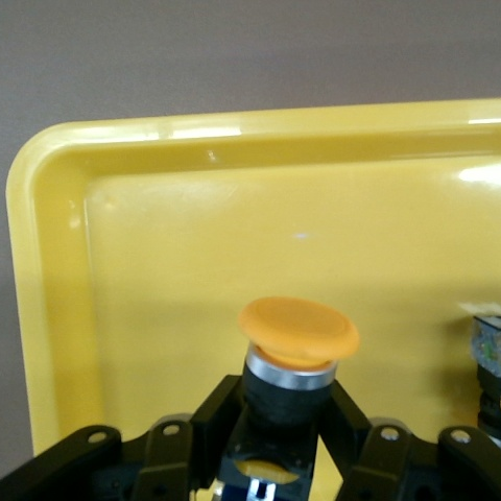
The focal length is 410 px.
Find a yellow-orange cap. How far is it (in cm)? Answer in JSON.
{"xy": [301, 333], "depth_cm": 12.4}
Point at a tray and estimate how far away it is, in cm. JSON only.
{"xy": [407, 216], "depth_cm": 22.7}
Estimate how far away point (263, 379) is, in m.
0.120
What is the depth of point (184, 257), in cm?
23.0
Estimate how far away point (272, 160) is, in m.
0.220
